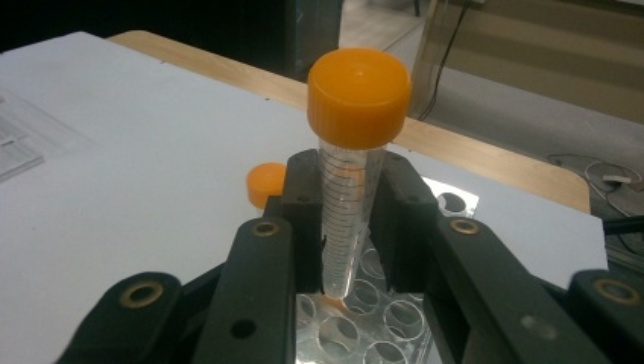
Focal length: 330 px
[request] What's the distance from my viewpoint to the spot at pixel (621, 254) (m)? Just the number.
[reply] 1.217
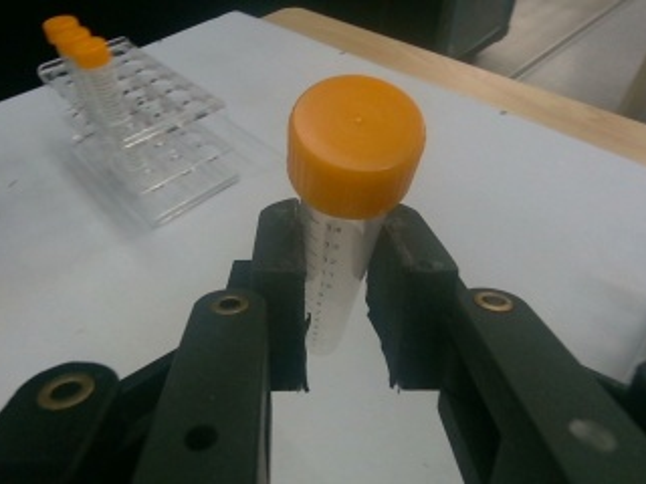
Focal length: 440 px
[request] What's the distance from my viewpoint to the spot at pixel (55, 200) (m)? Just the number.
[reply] 0.344
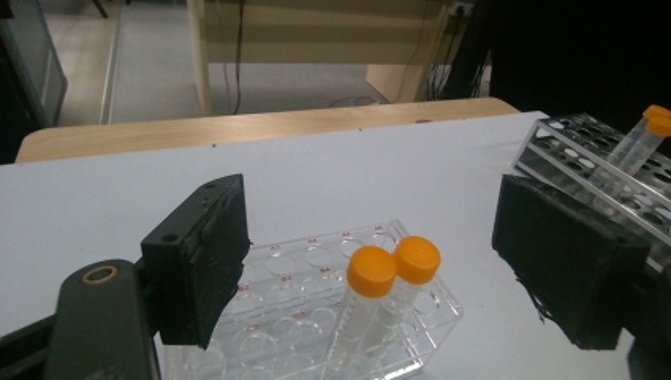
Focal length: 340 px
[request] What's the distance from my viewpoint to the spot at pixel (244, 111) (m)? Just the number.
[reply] 1.811
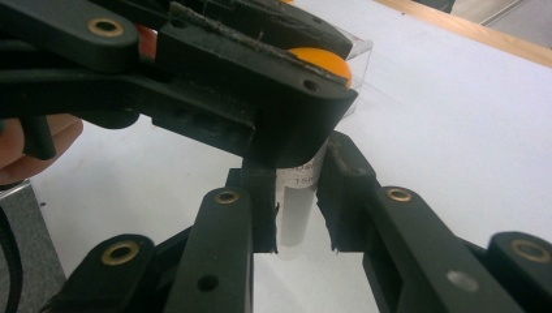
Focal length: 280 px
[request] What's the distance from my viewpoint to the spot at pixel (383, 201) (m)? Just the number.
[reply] 0.081
